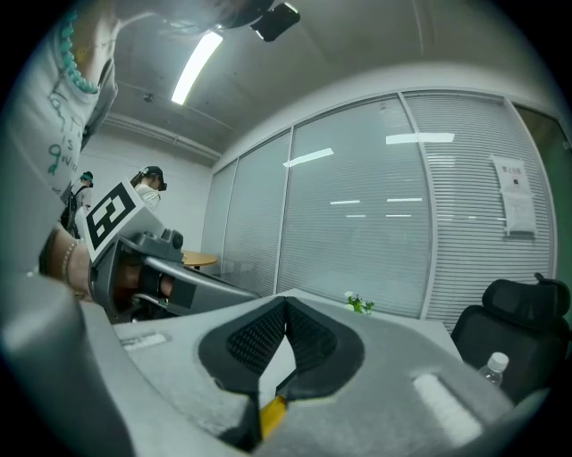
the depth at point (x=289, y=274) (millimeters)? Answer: I'd say 1135 millimeters.
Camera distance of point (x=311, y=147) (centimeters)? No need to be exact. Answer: That's 115 centimeters.
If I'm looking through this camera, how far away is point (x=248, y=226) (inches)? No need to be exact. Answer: Around 63 inches.
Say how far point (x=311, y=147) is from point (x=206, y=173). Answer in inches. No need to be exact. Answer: Close to 106 inches.
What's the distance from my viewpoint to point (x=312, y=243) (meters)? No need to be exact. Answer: 1.04 meters from the camera.
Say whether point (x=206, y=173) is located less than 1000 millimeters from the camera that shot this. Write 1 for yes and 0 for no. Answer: 0
